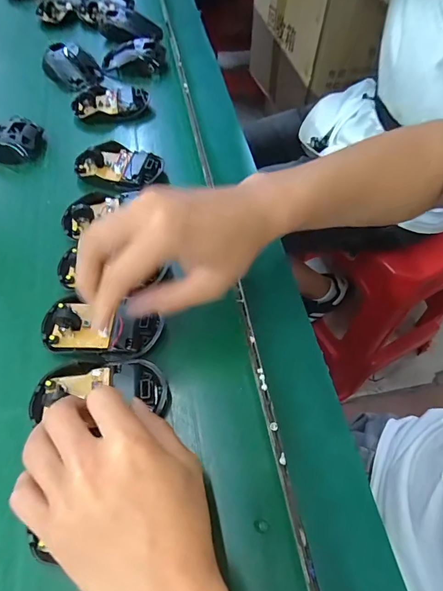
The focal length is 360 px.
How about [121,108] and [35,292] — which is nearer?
[35,292]

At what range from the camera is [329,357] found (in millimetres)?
968

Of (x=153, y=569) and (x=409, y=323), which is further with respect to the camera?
(x=409, y=323)

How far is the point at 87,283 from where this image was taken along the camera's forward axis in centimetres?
23.5

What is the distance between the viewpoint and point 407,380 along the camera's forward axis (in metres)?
1.073

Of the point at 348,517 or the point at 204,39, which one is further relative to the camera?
the point at 204,39

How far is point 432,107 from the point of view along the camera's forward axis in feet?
1.781

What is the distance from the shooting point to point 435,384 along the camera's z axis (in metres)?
1.079

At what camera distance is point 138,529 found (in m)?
0.162

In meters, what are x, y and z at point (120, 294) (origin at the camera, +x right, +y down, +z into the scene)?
(-0.063, 0.001, 0.227)

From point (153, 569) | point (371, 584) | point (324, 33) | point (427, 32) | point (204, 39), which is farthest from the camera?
point (324, 33)

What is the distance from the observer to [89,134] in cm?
45.5

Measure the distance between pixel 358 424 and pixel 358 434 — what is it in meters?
0.019

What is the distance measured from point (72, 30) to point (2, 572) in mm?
712

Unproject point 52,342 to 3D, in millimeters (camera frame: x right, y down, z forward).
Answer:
(-135, 39, 287)

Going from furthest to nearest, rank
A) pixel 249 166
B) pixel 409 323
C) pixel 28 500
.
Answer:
pixel 409 323 > pixel 249 166 > pixel 28 500

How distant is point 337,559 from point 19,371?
0.272 m

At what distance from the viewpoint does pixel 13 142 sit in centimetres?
41.5

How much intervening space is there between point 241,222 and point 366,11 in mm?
758

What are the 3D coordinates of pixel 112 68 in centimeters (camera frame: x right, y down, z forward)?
(-15.4, -31.4, 53.4)

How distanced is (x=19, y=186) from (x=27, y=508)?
0.347 meters

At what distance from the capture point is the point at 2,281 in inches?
13.78

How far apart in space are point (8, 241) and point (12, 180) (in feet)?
0.283
